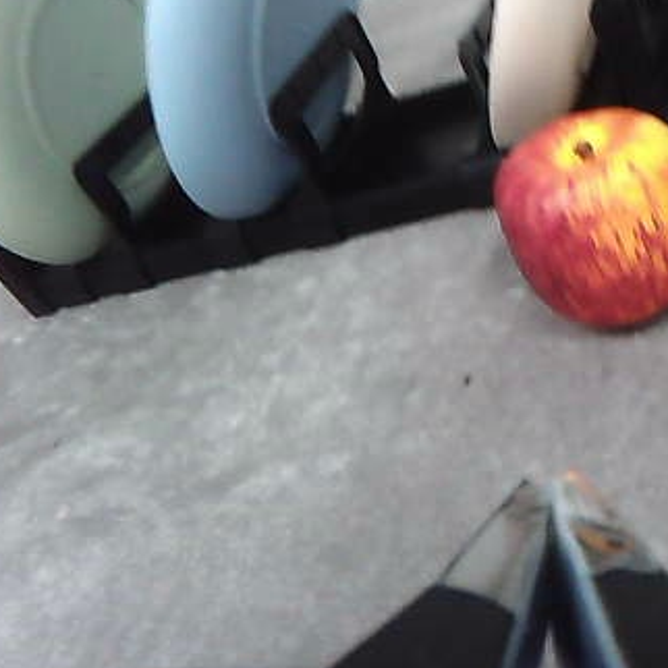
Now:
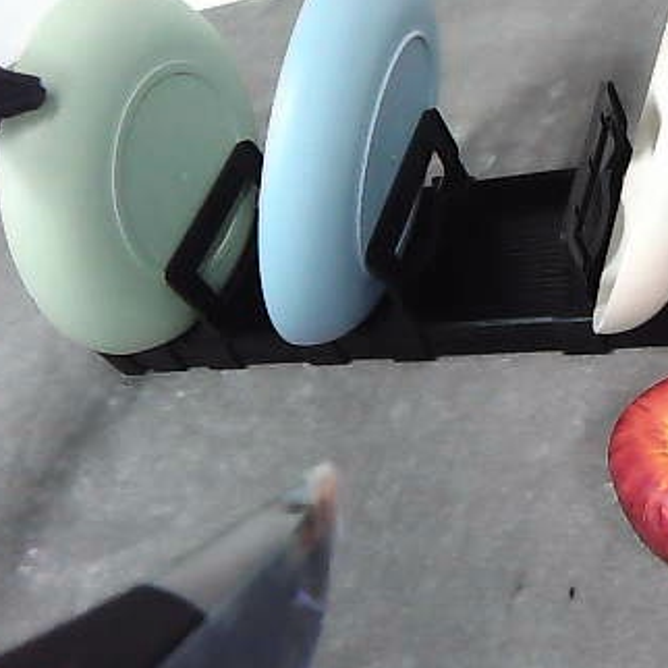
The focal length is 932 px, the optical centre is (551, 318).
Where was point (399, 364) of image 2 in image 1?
[309, 250]
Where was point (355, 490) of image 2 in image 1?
[251, 352]
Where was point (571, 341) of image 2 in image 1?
[478, 184]
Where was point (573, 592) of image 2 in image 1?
[468, 380]
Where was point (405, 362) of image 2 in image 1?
[316, 246]
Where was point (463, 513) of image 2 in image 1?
[361, 345]
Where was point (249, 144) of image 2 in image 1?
hidden
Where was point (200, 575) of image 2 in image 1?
on the gripper
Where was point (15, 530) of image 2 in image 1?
out of view
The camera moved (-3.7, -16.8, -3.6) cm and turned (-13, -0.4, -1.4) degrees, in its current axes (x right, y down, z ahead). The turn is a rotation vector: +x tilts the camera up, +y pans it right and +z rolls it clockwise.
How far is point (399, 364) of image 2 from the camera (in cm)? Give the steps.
Match in image 1: (309, 250)
Lens distortion: small
Without the rotation = (309, 250) rotated by (13, 0.4, 1.4) degrees = (310, 24)
Parallax in y = 24 - 364 = -340 px
Pixels from centre = 24 - 318 = -294 px
Depth = (focal length × move down - pixels from centre × move ahead) / parallax = (932 × (-16.8) - (-294) × (-3.6)) / (-340) = (-15657.6 - 1058.4) / (-340) = -16716 / (-340) = 49.2 cm
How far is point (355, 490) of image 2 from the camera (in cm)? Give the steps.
Match in image 1: (251, 352)
Lens distortion: small
Without the rotation = (251, 352) rotated by (13, 0.4, 1.4) degrees = (255, 131)
Parallax in y = 131 - 490 = -359 px
Pixels from centre = 131 - 318 = -187 px
Depth = (focal length × move down - pixels from centre × move ahead) / parallax = (932 × (-16.8) - (-187) × (-3.6)) / (-359) = (-15657.6 - 673.2) / (-359) = -16330.8 / (-359) = 45.5 cm
